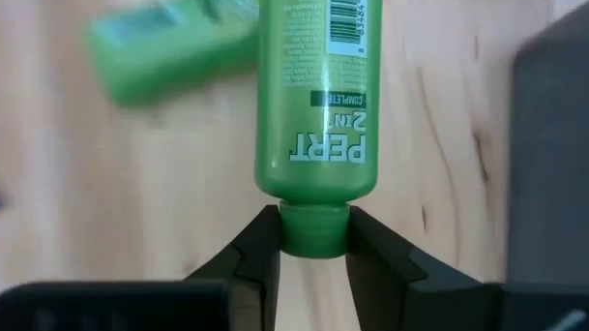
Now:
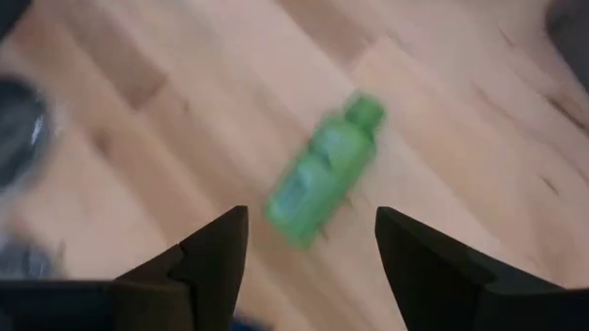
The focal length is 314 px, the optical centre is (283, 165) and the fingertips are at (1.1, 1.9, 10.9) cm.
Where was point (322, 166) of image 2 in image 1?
[203, 13]
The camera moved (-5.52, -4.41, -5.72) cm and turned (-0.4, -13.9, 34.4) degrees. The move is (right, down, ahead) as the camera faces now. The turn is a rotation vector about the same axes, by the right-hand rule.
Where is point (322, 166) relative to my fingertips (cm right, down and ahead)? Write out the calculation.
In image 1: (203, 13)
Lens distortion: small
With the camera's turn undone = (203, 13) rotated by (0.4, 13.9, -34.4) degrees = (209, 66)
Parallax in x = 209 − 322 = -113 px
Pixels from centre = 209 − 283 = -74 px
Depth = (focal length × move right − pixels from centre × move ahead) / parallax = (314 × (-5.52) − (-74) × (-5.72)) / (-113) = (-1733.28 − 423.28) / (-113) = -2156.56 / (-113) = 19.1 cm
Right of the camera = (x − centre x) × depth / focal length = (322 − 283) × 19.1 / 314 = 2.4 cm
Down from the camera = (y − centre y) × depth / focal length = (166 − 165) × 19.1 / 314 = 0.1 cm
From the fingertips = (right, down, depth) − fingertips = (2.4, 0.1, 19.1) − (1.1, 1.9, 10.9) = (1.3, -1.8, 8.2) cm
Would the fingertips close on that exact spot? no
